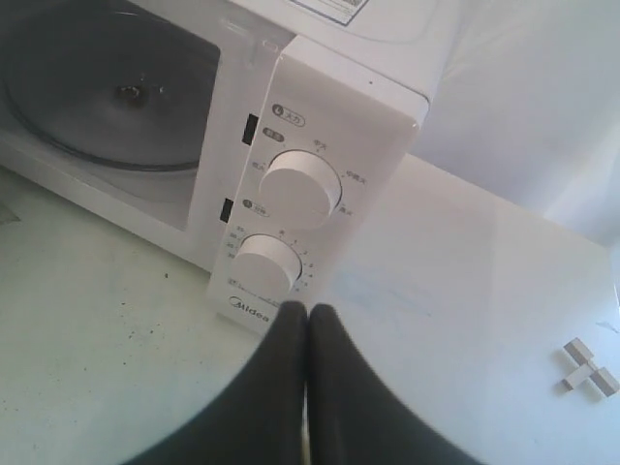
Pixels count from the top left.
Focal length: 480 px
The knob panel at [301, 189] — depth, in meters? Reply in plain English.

The camera is separated from the knob panel at [301, 189] by 0.262 meters.

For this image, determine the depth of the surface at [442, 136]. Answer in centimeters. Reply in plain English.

The camera sees the surface at [442, 136] at a depth of 70.0 centimeters.

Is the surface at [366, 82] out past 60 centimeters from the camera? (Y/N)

N

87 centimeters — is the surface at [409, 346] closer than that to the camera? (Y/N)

Y

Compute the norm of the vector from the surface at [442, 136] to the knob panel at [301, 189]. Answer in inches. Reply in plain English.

The Euclidean distance from the surface at [442, 136] to the knob panel at [301, 189] measures 19.4 inches.

